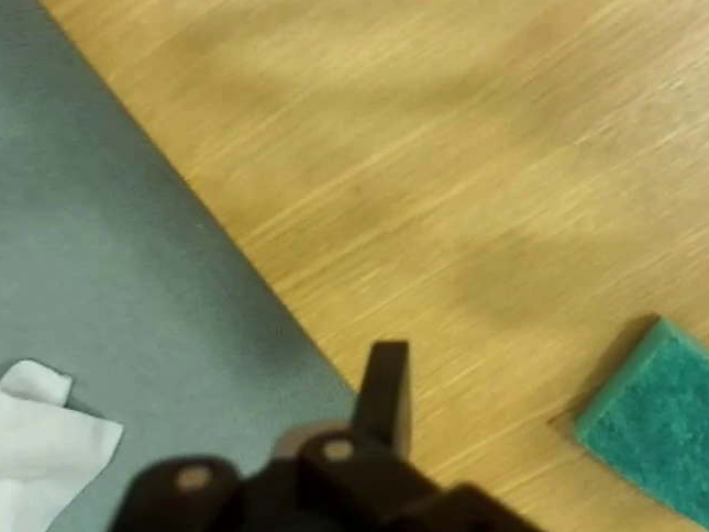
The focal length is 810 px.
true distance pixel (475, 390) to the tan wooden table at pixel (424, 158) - 101 millimeters
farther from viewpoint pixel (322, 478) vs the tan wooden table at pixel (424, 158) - the tan wooden table at pixel (424, 158)
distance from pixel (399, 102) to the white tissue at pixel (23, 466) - 508 millimeters
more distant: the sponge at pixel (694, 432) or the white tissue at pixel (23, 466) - the white tissue
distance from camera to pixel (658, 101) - 294 millimeters
